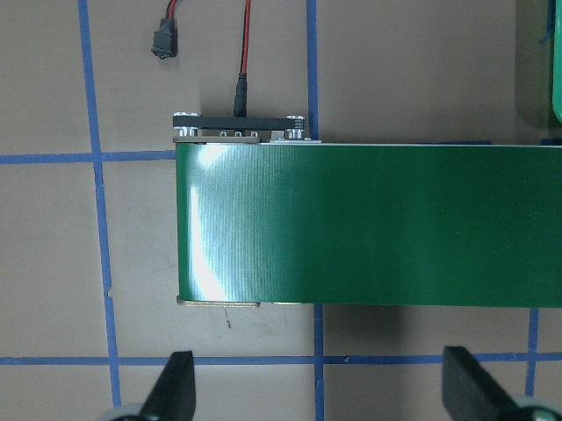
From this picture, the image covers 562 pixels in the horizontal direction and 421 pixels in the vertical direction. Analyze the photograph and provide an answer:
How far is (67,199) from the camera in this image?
1.498 feet

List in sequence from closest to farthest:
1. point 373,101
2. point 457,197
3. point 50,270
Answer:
point 457,197 → point 373,101 → point 50,270

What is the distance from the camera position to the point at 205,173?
0.375 metres

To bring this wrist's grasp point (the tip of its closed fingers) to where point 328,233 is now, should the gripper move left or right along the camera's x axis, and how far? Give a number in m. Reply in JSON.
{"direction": "right", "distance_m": 0.029}

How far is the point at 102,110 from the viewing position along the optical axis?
0.442 metres

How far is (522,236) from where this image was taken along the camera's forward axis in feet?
1.223

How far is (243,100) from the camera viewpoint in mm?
430

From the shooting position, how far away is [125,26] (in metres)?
0.430

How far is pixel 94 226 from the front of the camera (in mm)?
460

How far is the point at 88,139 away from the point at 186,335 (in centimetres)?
24.8

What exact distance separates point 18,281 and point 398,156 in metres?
0.446

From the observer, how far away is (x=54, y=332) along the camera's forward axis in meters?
0.479

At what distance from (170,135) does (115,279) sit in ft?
0.583

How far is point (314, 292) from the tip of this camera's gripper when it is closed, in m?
0.226

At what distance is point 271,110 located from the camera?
17.15 inches

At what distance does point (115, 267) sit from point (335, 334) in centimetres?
26.4

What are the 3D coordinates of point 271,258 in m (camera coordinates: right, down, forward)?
(-0.012, 0.046, 0.383)

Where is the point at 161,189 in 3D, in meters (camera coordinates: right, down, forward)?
(-0.137, -0.023, 0.451)

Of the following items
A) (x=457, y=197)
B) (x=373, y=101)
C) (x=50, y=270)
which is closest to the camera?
(x=457, y=197)

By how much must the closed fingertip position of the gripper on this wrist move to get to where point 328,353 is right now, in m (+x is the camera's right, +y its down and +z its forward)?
(0.039, 0.107, 0.308)

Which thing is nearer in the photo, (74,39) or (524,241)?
(524,241)

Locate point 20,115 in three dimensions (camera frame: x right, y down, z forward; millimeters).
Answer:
(-291, -104, 446)

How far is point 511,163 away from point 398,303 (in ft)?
0.535

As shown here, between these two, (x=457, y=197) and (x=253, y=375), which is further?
(x=253, y=375)

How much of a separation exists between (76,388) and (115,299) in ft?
0.408

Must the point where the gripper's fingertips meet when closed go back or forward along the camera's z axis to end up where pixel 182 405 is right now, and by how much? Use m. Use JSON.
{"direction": "back", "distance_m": 0.032}
